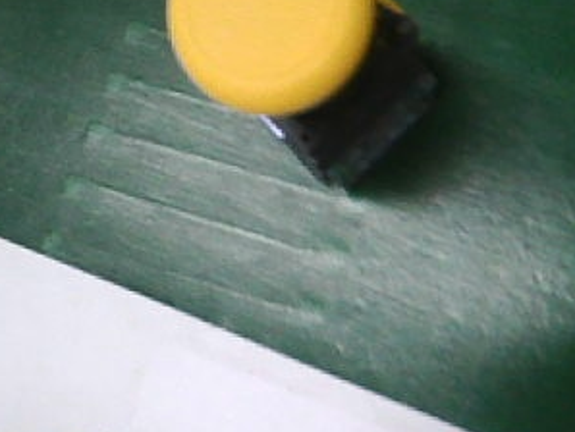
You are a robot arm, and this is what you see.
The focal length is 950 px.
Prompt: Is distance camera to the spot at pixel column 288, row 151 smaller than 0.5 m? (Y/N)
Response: Y

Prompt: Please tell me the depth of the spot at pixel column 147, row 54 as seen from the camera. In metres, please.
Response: approx. 0.261 m

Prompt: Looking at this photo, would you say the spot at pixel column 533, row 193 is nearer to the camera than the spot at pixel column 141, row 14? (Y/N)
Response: Y

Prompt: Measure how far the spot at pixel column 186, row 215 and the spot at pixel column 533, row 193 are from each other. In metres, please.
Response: approx. 0.090 m

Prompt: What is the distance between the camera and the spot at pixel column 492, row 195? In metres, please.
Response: approx. 0.231 m

